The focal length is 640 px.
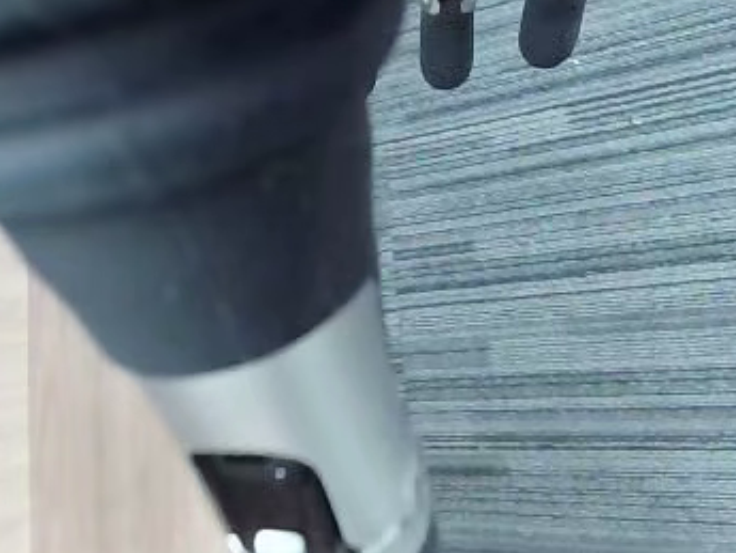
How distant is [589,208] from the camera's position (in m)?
0.59

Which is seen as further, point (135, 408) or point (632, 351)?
point (135, 408)

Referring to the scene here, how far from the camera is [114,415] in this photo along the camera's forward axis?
74.8 centimetres

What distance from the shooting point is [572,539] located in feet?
1.95

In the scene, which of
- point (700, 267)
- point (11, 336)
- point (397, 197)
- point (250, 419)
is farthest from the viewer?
point (11, 336)

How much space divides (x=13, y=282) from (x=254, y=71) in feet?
2.85

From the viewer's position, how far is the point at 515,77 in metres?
0.61

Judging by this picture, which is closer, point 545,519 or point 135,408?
point 545,519

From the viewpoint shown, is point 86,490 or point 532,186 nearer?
point 532,186

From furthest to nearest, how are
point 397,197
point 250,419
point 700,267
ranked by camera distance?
1. point 397,197
2. point 700,267
3. point 250,419

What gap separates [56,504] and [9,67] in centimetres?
86.1

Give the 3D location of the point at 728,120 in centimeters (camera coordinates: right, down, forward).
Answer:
(30.1, -13.0, 53.5)

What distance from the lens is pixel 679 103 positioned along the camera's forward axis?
0.55 m

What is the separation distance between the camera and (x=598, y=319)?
58.3cm

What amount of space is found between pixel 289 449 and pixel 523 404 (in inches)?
22.87

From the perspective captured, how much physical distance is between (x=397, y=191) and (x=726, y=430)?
36.2 cm

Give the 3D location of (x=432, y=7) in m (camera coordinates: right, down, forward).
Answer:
(0.016, -0.069, 0.161)

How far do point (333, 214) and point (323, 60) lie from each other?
0.01 metres

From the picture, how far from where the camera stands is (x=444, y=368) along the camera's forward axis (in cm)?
64.8

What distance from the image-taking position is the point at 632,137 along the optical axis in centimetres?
56.9

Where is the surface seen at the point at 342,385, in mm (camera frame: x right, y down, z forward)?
(-3, 11, 65)

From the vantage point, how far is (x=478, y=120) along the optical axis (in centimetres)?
63.1

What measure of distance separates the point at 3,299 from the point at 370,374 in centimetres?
84.8
